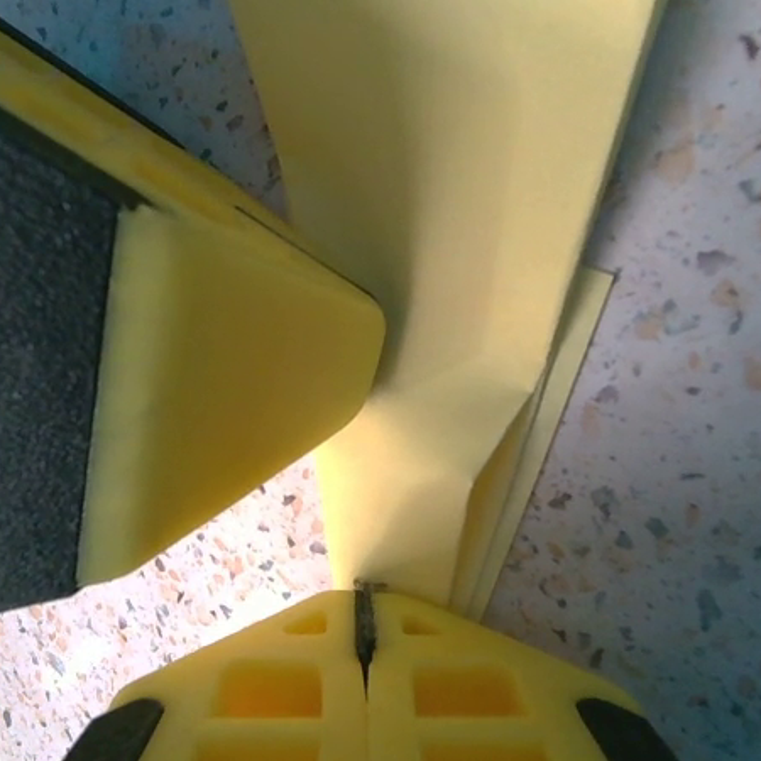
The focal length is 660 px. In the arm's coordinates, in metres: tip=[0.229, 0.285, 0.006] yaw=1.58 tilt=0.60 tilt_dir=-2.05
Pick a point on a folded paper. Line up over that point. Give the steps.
Folded paper: at (467, 190)
Going straight down, the gripper lands at: (376, 621)
Gap right in the picture ≈ 0.015 m
Gap up in the picture ≈ 0.058 m
Picture right, in the arm's axes = (cos(yaw), sin(yaw)) = (cos(1.58), sin(1.58)) = (-0.009, 1.000)
Picture up, in the arm's axes = (-sin(yaw), cos(yaw)) = (-1.000, -0.009)
Move = gap right × picture right + gap up × picture up = 0.015 × (-0.009, 1.000) + 0.058 × (-1.000, -0.009) = (-0.058, 0.014) m
Target = tip + move = (0.229, 0.285) + (-0.058, 0.014) = (0.171, 0.299) m
Distance to move = √((-0.058)² + 0.014²) = 0.060 m
Lined up before moving (within 0.02 m)? 0.060 ≥ 0.02, so no
